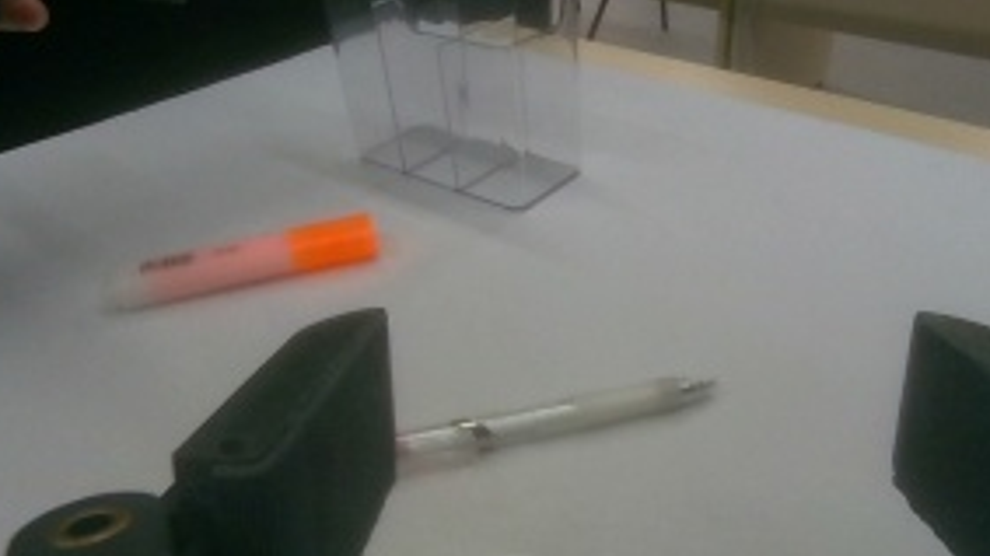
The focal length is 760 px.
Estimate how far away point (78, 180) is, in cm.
43.7
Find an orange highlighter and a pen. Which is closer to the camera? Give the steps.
Orange highlighter: at (337, 243), depth ~ 35.3 cm
Pen: at (589, 410), depth ~ 27.2 cm
Depths: 27.2 < 35.3
Closer to the camera: pen
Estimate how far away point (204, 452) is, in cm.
6.7
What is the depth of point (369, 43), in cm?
40.2
